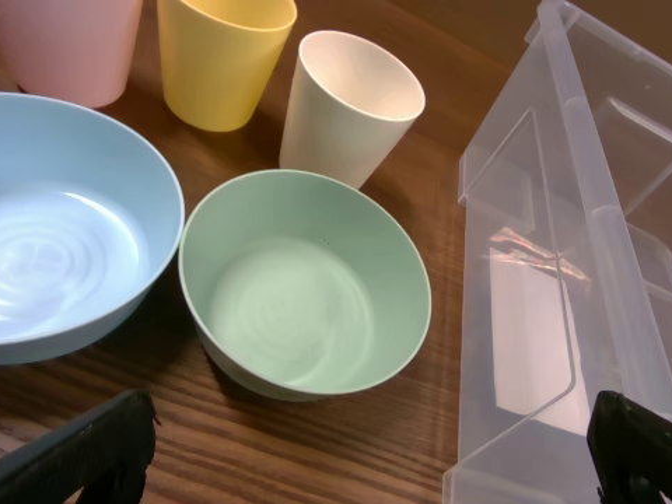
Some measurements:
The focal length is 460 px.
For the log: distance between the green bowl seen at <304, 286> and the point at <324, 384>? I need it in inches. 2.2 in.
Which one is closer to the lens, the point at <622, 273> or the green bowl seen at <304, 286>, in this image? The point at <622, 273>.
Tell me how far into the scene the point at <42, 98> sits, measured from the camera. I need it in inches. 8.3 in.
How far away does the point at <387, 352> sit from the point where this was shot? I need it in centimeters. 22.4 cm.
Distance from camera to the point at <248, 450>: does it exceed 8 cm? Yes.
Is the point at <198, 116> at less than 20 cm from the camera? No.
